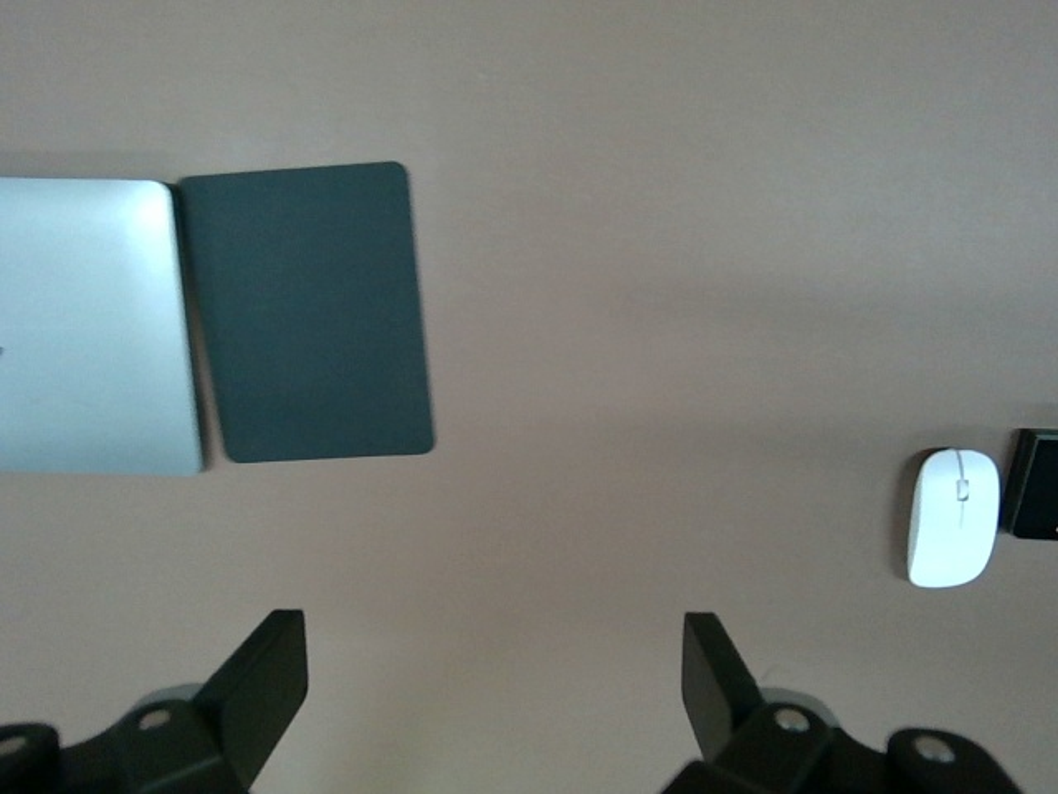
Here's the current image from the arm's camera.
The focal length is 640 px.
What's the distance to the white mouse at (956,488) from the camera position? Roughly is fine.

Maybe 46cm.

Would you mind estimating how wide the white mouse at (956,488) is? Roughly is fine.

roughly 6cm

